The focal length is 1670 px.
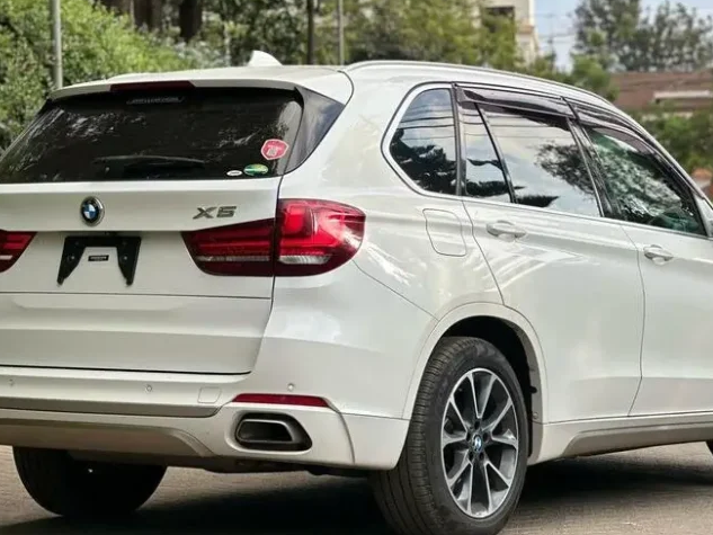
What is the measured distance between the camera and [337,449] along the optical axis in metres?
5.80

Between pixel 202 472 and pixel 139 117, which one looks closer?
pixel 139 117

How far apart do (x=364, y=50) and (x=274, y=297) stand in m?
44.5

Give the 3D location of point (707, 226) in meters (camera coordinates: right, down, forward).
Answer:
(1.70, -0.20, 8.03)

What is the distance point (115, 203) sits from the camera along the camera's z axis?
6.08m

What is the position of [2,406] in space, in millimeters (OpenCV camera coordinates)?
(-1310, 513, 6200)

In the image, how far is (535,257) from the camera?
266 inches

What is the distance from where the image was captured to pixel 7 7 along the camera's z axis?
16.5 m

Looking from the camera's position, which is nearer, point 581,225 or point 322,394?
point 322,394

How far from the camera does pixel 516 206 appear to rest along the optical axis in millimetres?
6812

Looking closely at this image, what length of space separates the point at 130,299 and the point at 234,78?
939 mm

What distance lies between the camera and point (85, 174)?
248 inches

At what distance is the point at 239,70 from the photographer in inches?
256

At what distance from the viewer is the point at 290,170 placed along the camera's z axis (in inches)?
233

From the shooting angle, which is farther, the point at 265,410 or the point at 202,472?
the point at 202,472

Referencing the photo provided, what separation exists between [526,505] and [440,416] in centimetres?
173

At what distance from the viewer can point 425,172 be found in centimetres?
645

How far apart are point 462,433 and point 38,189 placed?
1847mm

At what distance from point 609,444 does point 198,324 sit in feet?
7.31

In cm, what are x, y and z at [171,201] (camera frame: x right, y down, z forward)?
(-66, -24, 597)

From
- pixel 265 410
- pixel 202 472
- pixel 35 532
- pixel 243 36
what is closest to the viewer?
pixel 265 410

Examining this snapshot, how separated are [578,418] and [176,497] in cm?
225

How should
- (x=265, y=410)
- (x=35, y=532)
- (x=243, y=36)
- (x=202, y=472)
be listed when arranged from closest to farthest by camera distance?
(x=265, y=410), (x=35, y=532), (x=202, y=472), (x=243, y=36)
